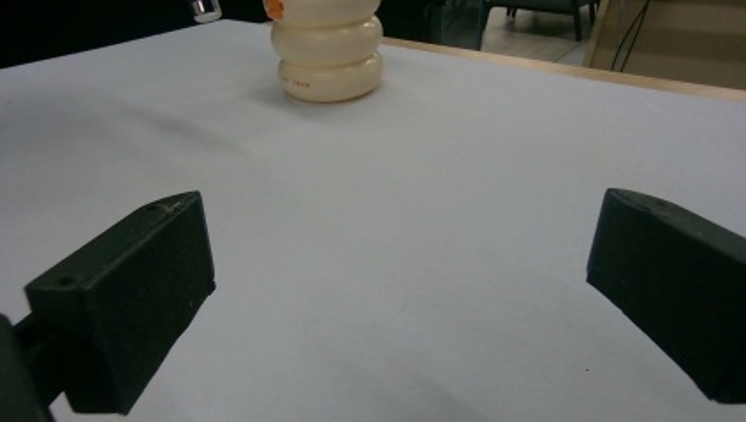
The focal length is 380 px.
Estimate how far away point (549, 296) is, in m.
0.168
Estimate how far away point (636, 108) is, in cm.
31.7
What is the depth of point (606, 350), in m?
0.147
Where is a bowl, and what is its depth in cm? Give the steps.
Location: (328, 53)
Opposite edges: (274, 47), (379, 39)
Span in pixels = √((379 − 274)² + (47 − 39)²) = 105 px
True span ≈ 9.4 cm
Distance = focal length × true span / span in pixels = 380 × 9.4 / 105 = 34.0 cm
